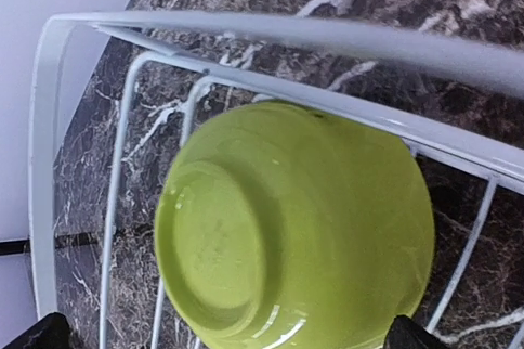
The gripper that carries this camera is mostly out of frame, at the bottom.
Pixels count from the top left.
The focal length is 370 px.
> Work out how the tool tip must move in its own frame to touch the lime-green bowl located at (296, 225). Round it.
2cm to the right; 3cm up; 1cm forward
